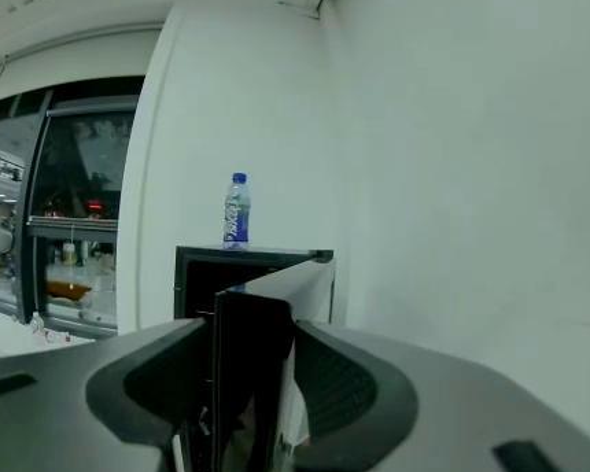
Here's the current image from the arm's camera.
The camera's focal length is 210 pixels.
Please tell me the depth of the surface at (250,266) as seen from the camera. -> Approximately 19.5 in
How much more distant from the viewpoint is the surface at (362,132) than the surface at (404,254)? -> Approximately 7.3 in
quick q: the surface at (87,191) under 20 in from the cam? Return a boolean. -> False
